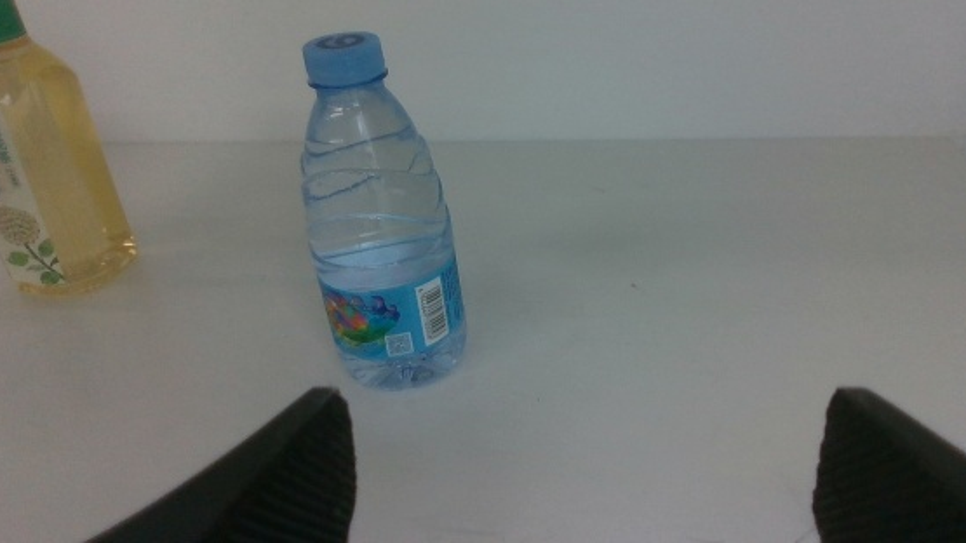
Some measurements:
Give the horizontal offset in the image from the fingertips to the tea bottle at (42, 180). No need to be exact. Write numbers in words. left two hundred ninety-three millimetres
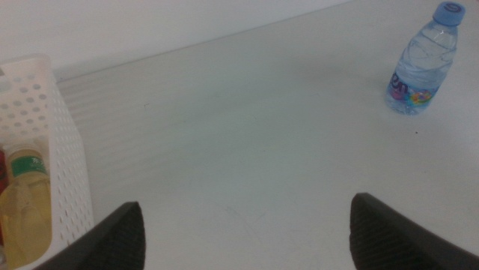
Give the horizontal offset in the image from the fingertips to the yellow tea bottle at (22, 210). No need to be exact. Write numbers in words. left two hundred twenty-six millimetres
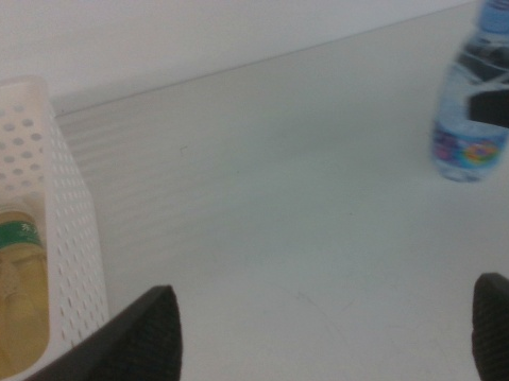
Give the horizontal offset in the image from the fingertips to the tea bottle at (14, 292). No need to be exact. Write numbers in words. left two hundred twenty-one millimetres
